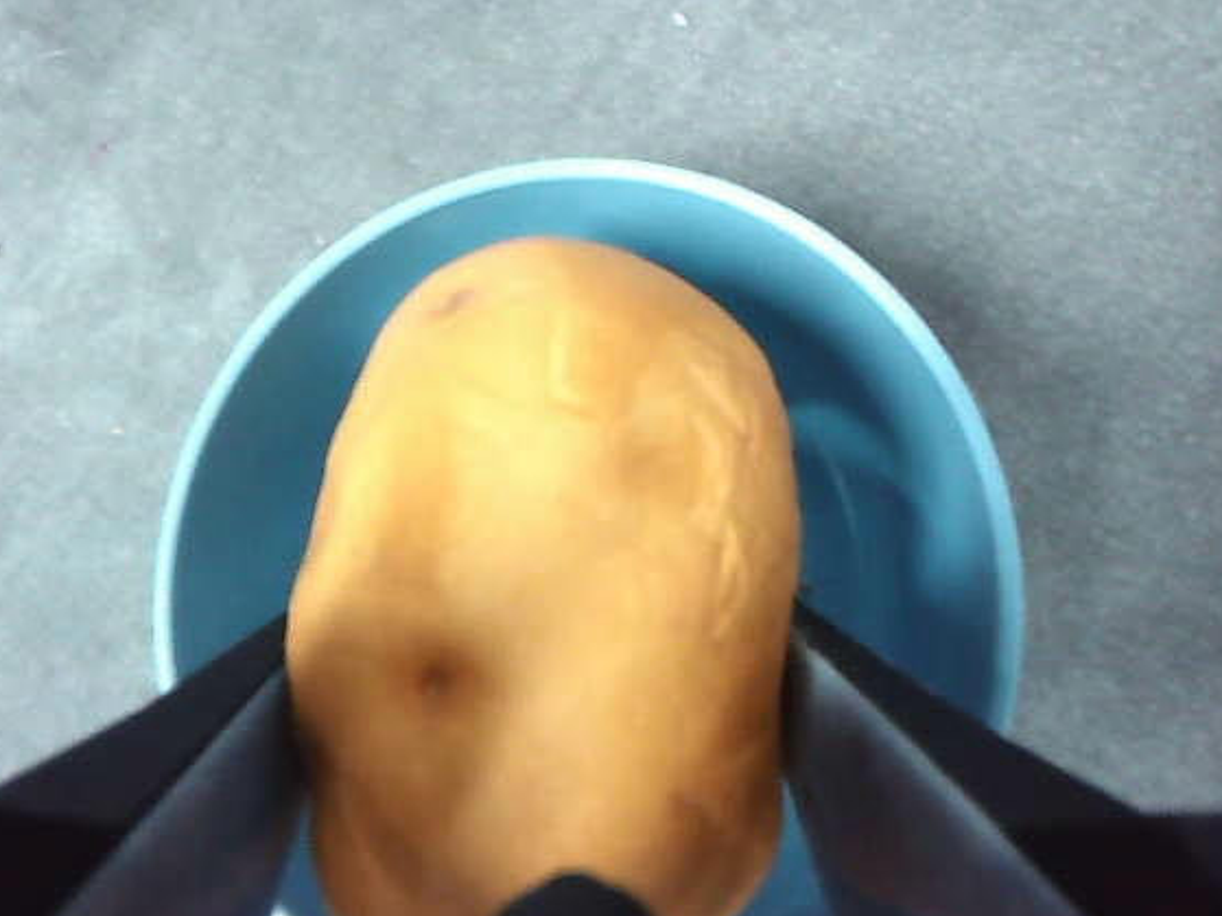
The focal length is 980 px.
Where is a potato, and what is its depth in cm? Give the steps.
Pixel: (547, 584)
Opposite edges: (543, 239), (543, 879)
Size in the image = 879 - 239 = 640 px
Real size ≈ 6.5 cm
Distance = focal length × real size / size in the image = 980 × 6.5 / 640 = 10.0 cm
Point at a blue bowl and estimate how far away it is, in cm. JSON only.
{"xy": [910, 565], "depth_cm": 15.1}
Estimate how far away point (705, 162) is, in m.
0.196
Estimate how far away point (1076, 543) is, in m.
0.171
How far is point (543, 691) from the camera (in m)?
0.089
